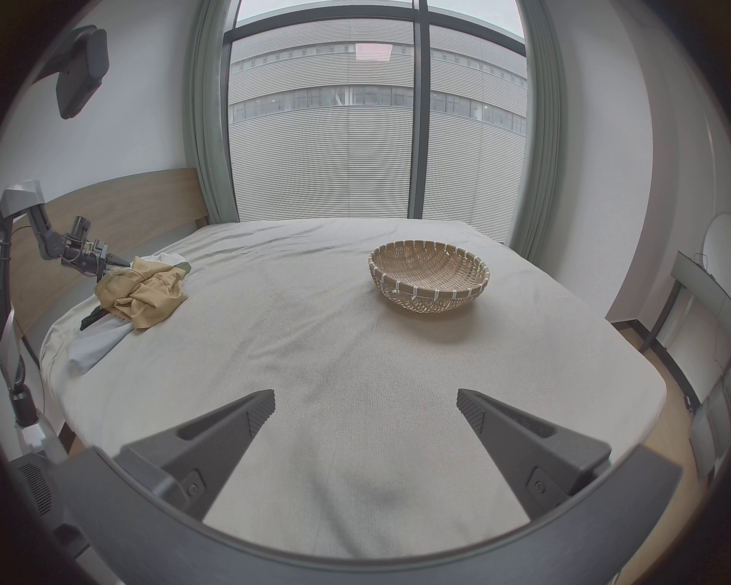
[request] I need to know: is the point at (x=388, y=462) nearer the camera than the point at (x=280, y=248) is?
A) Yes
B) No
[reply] A
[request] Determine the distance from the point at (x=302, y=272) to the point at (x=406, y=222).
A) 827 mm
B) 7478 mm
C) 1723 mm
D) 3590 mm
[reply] A
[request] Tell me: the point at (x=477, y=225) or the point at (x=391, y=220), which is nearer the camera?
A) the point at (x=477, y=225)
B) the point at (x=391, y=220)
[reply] B
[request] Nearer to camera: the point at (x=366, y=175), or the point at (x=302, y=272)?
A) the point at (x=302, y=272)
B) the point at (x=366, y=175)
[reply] A
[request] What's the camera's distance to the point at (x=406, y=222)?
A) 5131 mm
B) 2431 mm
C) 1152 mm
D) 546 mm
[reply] C
